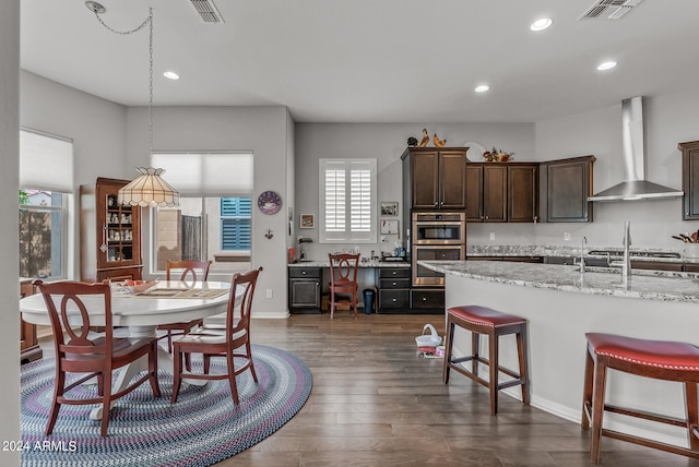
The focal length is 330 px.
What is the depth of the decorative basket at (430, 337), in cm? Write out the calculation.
Opposite edges: (415, 338), (441, 338)
Real size ~ 27.5 cm
Size in the image = 441 - 415 = 26 px
Depth = focal length * real size / size in the image = 330 * 27.5 / 26 = 349.0 cm
